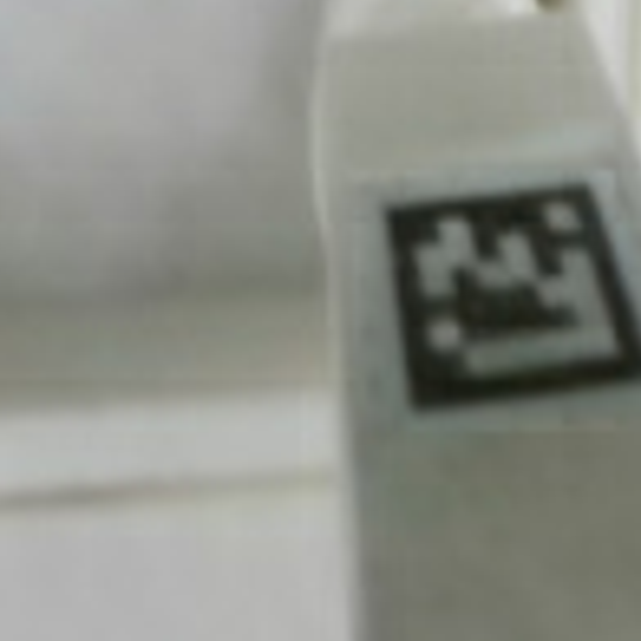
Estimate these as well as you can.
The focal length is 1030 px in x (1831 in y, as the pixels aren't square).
farthest of the spot at <179, 480> and the spot at <42, 297> - The spot at <42, 297>
more distant: the spot at <474, 428> or the spot at <369, 101> - The spot at <369, 101>
camera range to the spot at <62, 519> - 15.2cm
Distance (the spot at <62, 519>, the spot at <369, 101>) - 6.5cm
distance from camera to the spot at <402, 192> - 10.1cm
depth of the spot at <546, 153> - 10.2cm
